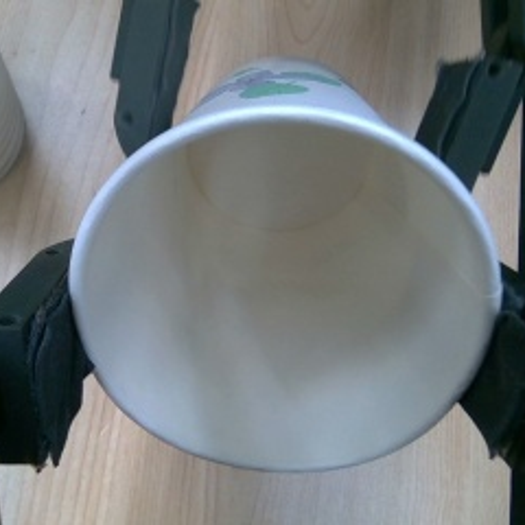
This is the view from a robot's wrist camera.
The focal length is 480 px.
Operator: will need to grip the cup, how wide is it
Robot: 6.9 centimetres wide.
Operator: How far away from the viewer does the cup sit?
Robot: 13.8 centimetres, roughly.
